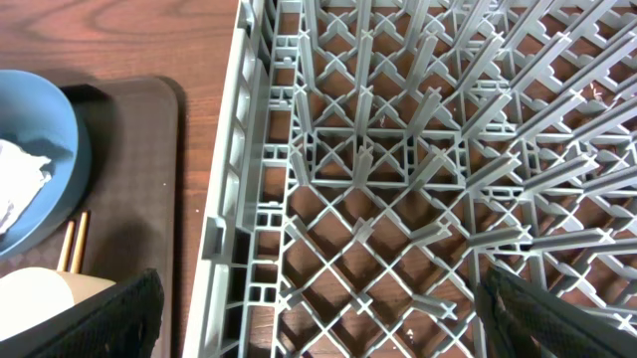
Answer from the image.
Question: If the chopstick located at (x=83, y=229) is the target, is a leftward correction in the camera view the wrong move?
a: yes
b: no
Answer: b

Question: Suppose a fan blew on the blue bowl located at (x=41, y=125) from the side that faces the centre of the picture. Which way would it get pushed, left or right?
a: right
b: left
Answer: b

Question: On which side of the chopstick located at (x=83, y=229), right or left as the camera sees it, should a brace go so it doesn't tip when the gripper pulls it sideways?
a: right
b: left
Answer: a

